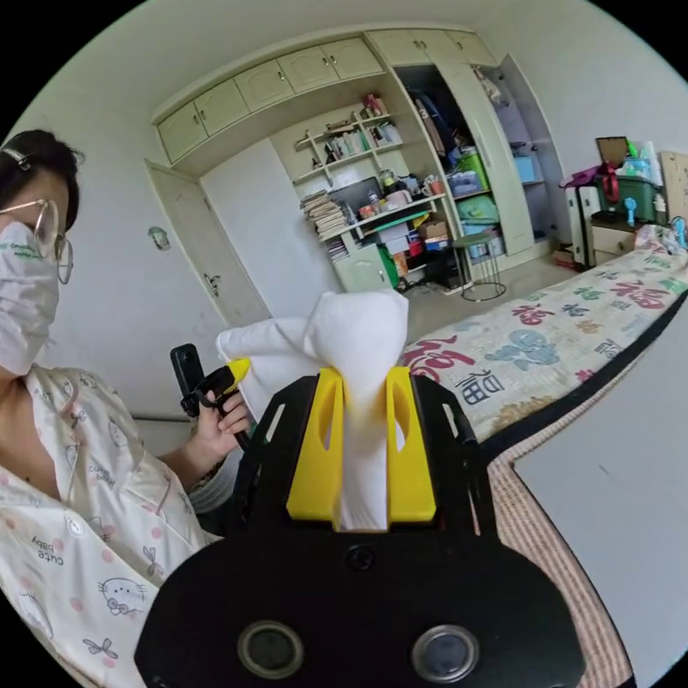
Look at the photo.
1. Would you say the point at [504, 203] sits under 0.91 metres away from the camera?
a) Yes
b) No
b
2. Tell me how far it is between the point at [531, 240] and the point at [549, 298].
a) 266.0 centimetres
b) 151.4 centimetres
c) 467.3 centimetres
a
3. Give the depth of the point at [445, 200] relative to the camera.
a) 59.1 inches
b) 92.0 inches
b
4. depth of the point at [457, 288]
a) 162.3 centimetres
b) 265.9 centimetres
b
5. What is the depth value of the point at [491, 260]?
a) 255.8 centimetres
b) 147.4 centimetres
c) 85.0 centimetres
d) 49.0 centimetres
a
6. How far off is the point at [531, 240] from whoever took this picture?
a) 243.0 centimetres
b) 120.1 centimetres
a
